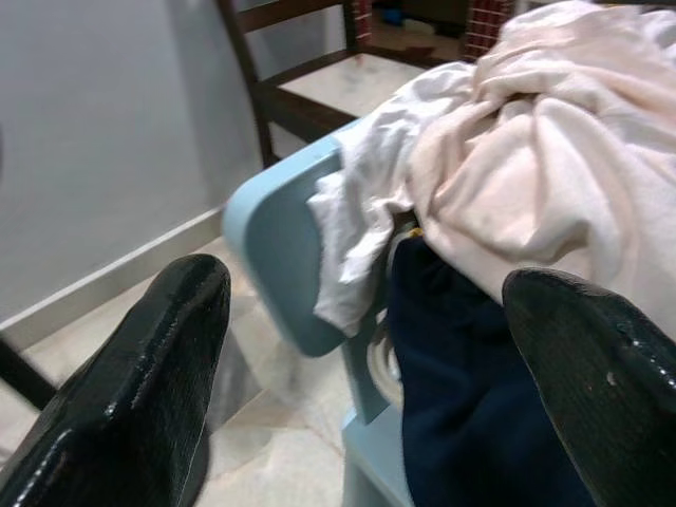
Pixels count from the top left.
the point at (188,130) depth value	1.059 m.
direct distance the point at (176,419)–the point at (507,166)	0.194 m.
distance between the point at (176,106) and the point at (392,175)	0.871 m.
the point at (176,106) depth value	1.008 m.
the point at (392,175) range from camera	0.310 m.
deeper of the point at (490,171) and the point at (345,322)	The point at (345,322).
